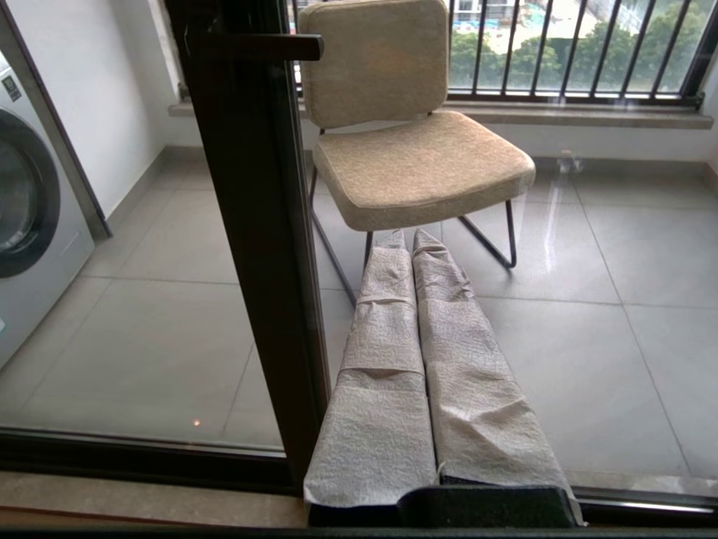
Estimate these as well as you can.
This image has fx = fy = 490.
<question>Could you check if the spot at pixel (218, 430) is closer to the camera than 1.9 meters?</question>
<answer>yes</answer>
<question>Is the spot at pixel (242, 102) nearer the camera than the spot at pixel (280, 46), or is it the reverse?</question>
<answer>spot at pixel (280, 46)</answer>
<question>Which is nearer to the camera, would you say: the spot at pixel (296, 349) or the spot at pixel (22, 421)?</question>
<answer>spot at pixel (296, 349)</answer>
